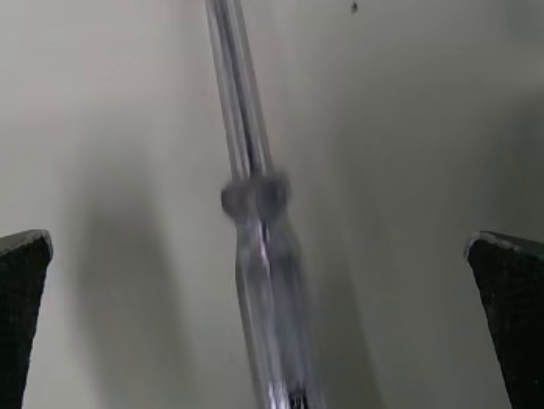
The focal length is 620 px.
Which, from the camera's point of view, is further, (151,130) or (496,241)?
(151,130)

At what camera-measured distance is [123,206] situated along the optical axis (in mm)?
119

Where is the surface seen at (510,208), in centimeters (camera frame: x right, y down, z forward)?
(4.9, 0.1, 13.4)

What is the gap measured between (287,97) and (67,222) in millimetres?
51

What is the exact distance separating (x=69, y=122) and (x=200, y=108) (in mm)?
26

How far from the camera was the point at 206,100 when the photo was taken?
0.123m

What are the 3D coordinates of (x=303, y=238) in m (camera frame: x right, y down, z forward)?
(0.006, 0.007, 0.125)

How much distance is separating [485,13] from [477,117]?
0.073 feet

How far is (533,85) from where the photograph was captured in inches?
5.35

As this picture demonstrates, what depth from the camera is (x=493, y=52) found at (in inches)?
5.30

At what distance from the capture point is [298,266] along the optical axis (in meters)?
0.125

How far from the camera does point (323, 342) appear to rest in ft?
0.410

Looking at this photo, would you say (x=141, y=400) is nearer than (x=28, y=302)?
No

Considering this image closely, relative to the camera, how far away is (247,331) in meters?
0.123

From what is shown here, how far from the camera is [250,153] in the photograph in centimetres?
12.4

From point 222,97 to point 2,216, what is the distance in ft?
0.162

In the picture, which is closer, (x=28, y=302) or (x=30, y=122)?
(x=28, y=302)

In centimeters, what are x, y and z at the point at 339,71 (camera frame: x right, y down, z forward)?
(1.4, -2.7, 12.8)

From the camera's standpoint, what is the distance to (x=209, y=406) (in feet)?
0.397

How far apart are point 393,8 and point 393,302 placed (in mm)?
61

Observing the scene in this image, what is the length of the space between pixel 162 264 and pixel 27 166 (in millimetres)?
33
